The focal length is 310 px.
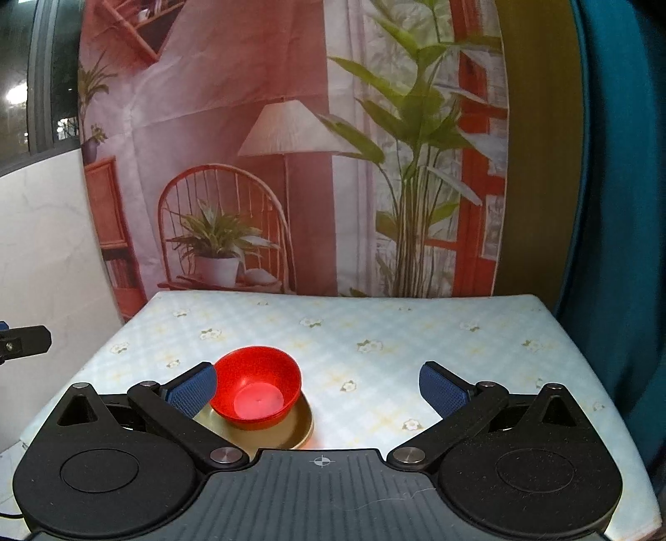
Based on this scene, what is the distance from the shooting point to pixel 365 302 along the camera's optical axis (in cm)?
67.7

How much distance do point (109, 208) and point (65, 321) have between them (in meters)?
0.500

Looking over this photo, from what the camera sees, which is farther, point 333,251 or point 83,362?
point 83,362

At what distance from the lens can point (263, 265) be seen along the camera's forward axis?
0.804m

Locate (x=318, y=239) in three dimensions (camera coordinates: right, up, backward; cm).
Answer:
(-0.6, 12.5, -74.0)

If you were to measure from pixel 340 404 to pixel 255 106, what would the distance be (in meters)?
0.638

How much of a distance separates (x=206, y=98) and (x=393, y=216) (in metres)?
0.541

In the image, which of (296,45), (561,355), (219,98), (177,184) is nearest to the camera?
(561,355)

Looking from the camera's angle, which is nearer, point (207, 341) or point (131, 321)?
point (207, 341)

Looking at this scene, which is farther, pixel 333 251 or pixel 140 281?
pixel 140 281

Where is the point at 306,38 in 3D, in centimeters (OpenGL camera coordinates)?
(-3.0, 55.2, -51.3)

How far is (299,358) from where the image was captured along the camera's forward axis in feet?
1.695

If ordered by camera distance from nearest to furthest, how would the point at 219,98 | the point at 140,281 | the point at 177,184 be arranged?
the point at 219,98 < the point at 177,184 < the point at 140,281

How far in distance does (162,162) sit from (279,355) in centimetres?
65.2

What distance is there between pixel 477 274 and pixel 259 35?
2.522ft

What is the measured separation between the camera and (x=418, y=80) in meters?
0.515

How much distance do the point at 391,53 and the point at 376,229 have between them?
411mm

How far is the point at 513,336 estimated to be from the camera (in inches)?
19.96

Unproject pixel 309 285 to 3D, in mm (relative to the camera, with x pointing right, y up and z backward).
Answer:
(-29, 15, -805)

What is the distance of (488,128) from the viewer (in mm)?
527

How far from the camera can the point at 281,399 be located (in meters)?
0.395

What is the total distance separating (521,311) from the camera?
585mm

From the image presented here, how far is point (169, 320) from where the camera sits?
25.63 inches
